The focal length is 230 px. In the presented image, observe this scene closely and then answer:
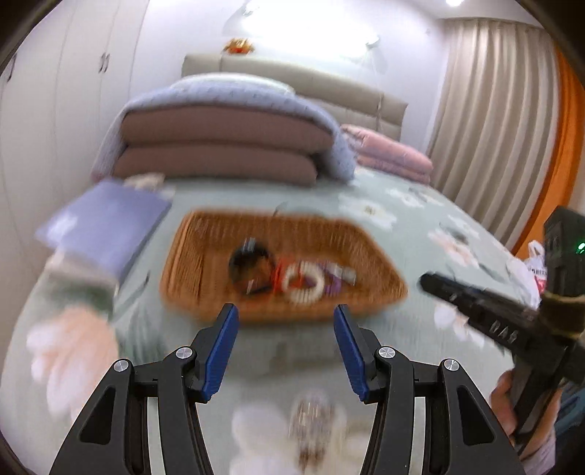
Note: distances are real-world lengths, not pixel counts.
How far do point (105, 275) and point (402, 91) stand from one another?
7.964ft

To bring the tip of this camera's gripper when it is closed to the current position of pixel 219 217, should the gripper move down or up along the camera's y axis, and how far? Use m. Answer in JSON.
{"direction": "up", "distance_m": 0.082}

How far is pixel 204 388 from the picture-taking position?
61 mm

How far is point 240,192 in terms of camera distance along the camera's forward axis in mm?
550

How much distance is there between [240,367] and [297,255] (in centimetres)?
20.0

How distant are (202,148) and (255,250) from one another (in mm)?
417

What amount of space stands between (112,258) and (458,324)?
21.97 inches

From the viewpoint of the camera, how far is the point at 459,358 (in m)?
0.24

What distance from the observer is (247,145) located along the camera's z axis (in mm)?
570

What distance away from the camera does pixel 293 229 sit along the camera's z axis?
35.4cm

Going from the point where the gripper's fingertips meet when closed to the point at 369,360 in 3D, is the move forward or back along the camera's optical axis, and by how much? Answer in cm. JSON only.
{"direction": "back", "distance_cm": 6.1}

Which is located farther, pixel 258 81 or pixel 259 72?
pixel 259 72

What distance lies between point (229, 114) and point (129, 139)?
0.946 feet

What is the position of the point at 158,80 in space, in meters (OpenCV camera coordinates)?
(-1.009, -1.324, 1.171)

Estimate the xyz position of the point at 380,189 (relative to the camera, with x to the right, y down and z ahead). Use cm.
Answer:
(38.9, -25.6, 86.9)

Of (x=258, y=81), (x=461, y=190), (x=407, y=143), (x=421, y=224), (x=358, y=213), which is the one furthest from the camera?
(x=407, y=143)

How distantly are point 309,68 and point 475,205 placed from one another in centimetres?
168.3

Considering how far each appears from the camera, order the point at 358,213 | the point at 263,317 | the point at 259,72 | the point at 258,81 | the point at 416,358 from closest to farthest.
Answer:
the point at 263,317, the point at 416,358, the point at 358,213, the point at 258,81, the point at 259,72

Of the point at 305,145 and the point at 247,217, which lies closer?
the point at 247,217

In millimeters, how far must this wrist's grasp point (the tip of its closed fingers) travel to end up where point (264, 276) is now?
138

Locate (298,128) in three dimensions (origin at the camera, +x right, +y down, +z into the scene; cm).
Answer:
(3.2, -34.7, 58.0)

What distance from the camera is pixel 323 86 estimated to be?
1344mm

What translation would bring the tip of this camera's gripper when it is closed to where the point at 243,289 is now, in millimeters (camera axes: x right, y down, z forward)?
(-50, 10, 120)

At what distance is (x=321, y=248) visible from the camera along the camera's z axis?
14.84 inches

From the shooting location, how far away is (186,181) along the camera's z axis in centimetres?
55.8

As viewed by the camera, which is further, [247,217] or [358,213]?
[358,213]

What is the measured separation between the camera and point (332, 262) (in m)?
0.36
